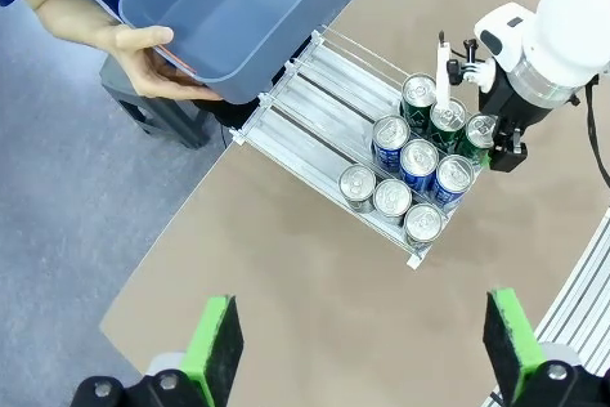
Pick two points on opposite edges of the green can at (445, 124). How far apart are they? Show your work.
Physical span ≈ 4.7 cm
Endpoints: (430, 120), (464, 129)
Span in the image = √((464 - 430)² + (129 - 120)²) = 35 px
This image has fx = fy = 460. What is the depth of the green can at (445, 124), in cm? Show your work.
Depth = focal length × physical span / span in the image = 460 × 4.7 / 35 = 61.8 cm
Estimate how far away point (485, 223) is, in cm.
72.2
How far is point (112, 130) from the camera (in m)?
1.807
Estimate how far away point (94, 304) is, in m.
1.591
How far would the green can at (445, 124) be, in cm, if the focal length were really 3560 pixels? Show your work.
Depth = focal length × physical span / span in the image = 3560 × 4.7 / 35 = 478.1 cm
